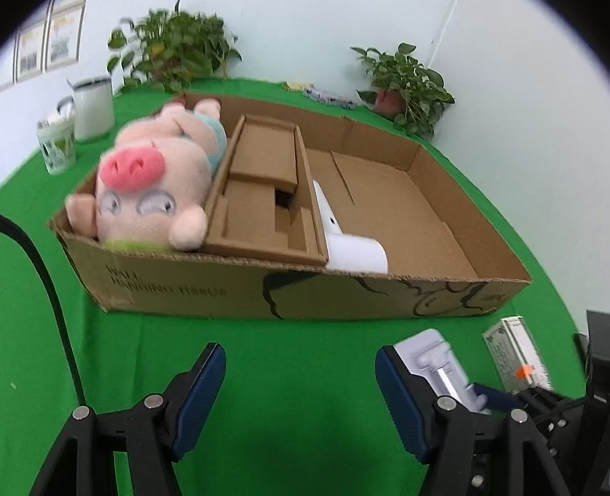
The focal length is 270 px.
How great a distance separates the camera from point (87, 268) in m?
0.122

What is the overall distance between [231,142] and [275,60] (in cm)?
91.5

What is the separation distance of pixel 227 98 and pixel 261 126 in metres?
0.095

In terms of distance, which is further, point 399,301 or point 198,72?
point 198,72

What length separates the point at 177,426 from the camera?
0.188ft

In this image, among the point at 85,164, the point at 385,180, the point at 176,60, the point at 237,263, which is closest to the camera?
the point at 237,263

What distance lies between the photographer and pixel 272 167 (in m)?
0.262

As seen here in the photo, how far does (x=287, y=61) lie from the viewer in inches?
35.38

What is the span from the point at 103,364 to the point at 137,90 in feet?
2.676

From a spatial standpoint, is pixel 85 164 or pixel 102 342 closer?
pixel 102 342

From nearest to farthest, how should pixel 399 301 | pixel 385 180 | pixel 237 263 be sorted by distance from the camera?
pixel 237 263
pixel 399 301
pixel 385 180

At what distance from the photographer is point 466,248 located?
0.339 m

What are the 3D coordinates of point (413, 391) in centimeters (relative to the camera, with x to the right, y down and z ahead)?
(3.7, 4.7, 7.5)

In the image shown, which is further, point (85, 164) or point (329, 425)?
point (85, 164)

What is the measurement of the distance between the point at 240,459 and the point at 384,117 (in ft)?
3.764

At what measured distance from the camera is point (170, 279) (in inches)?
5.29

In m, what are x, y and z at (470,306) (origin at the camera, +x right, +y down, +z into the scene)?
(0.170, 0.055, 0.233)

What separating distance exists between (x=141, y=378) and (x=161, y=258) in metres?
0.081

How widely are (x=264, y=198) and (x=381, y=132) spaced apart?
303mm

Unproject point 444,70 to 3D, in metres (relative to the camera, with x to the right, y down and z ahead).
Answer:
(0.579, -0.758, 0.829)

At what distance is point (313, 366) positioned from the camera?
6.87 inches

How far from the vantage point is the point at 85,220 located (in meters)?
0.125

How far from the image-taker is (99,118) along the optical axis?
31.5 cm
